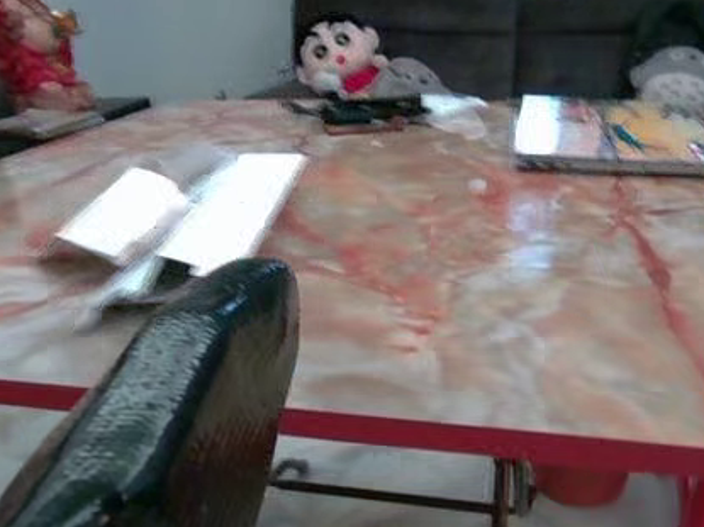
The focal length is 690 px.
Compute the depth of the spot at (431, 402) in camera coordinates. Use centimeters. 35 cm
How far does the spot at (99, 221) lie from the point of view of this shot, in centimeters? 53 cm
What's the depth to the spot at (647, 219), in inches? 23 in
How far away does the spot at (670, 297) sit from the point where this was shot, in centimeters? 44 cm
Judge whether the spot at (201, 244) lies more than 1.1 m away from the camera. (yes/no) no
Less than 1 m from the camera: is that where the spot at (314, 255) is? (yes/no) yes
